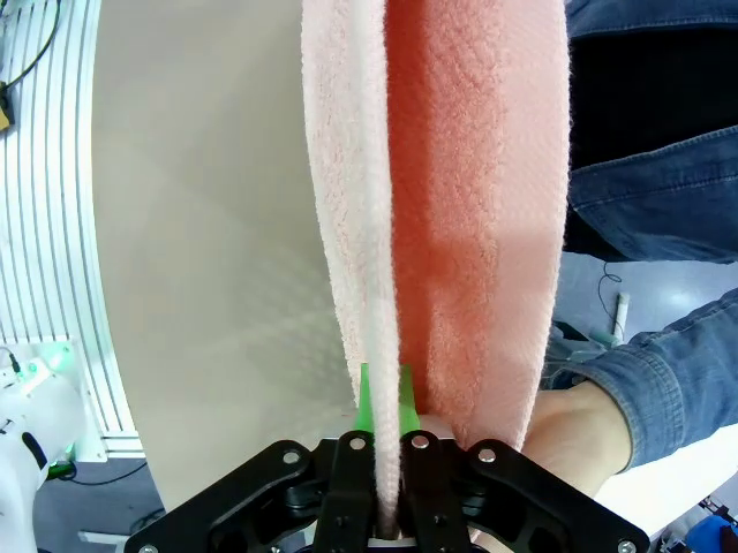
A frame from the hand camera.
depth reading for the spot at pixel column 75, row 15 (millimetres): 450
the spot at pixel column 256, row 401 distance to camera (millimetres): 521
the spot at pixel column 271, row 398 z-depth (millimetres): 525
